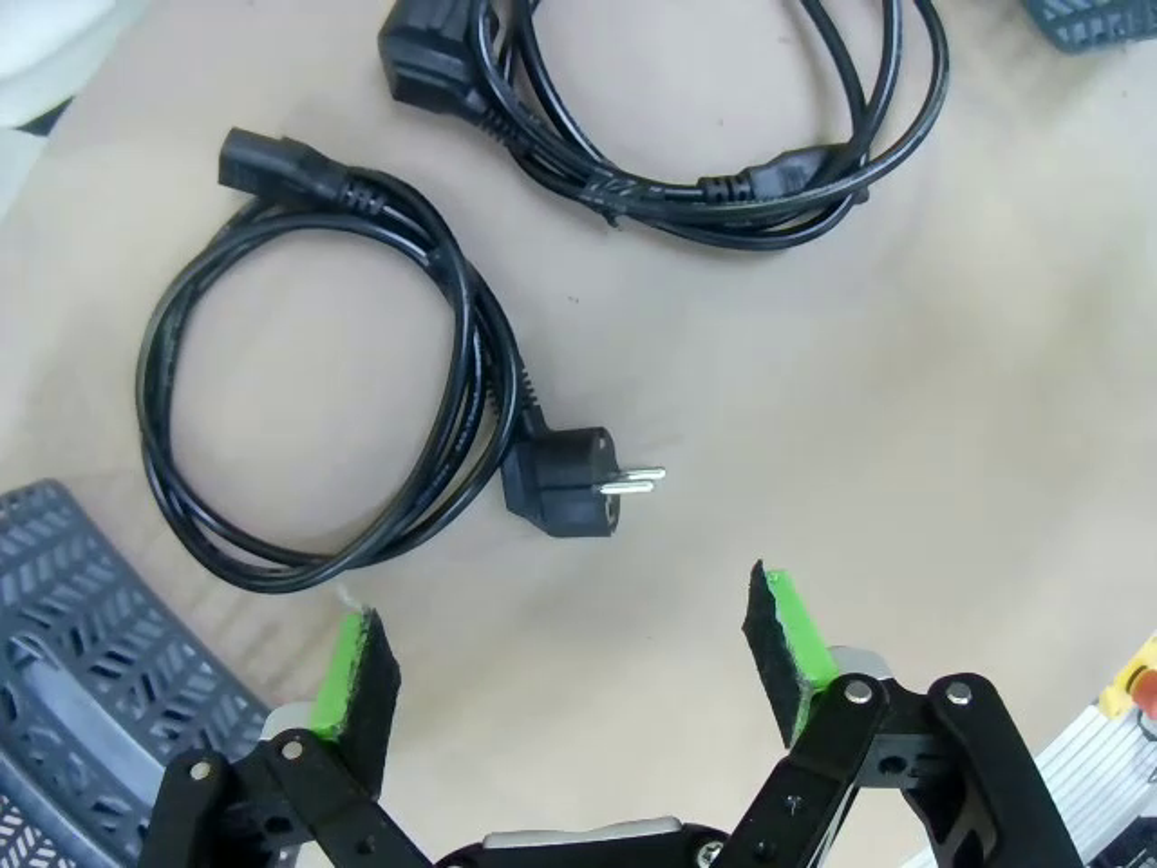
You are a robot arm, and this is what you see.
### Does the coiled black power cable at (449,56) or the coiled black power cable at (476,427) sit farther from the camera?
It's the coiled black power cable at (476,427).

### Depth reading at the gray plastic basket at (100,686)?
Somewhere near 19cm.

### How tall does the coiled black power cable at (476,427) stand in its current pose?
I'd say 3cm.

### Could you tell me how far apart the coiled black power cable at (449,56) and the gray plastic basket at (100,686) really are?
approx 25cm

